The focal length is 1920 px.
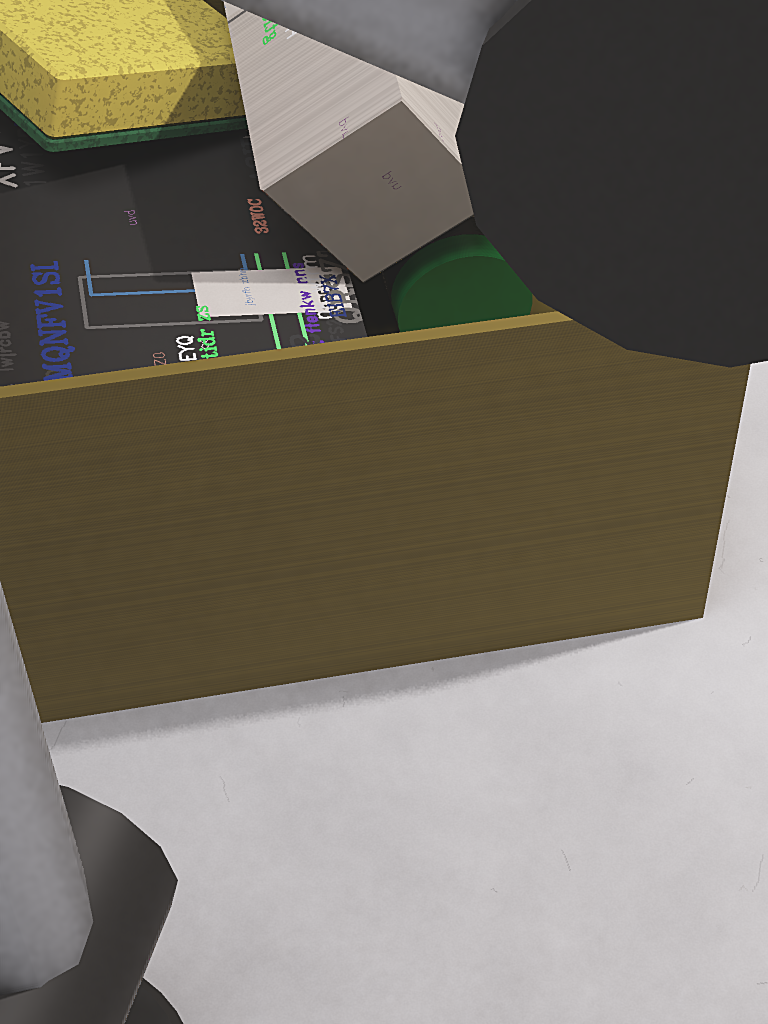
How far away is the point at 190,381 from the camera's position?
0.621 meters

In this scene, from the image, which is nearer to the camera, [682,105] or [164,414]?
[682,105]

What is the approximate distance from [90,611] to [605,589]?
0.198 m

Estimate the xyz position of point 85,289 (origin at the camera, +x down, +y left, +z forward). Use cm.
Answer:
(-9.2, 12.4, 79.6)

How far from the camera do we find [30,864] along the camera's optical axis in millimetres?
475

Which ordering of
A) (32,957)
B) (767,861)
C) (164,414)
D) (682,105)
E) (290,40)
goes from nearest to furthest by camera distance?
1. (682,105)
2. (32,957)
3. (164,414)
4. (767,861)
5. (290,40)

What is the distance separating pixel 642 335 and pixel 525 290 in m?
0.541

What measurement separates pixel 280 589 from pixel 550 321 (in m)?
0.148

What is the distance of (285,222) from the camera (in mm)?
842

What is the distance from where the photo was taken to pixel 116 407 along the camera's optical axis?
623mm

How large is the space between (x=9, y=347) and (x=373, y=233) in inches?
6.15

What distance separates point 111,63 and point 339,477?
25.1 cm

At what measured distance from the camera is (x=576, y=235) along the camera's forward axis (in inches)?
11.64

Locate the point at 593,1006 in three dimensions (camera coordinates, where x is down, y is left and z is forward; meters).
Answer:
(0.168, -0.071, 0.652)

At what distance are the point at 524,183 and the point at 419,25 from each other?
2.9cm

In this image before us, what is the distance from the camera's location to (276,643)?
727mm

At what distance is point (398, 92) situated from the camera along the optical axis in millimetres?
744

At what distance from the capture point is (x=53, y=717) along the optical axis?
0.733m

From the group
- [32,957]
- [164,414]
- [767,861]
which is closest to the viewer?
[32,957]

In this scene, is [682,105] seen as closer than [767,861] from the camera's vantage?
Yes

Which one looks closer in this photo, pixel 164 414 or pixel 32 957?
pixel 32 957

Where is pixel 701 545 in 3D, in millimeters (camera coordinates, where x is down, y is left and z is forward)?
(13, -122, 735)

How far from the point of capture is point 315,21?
28.6cm
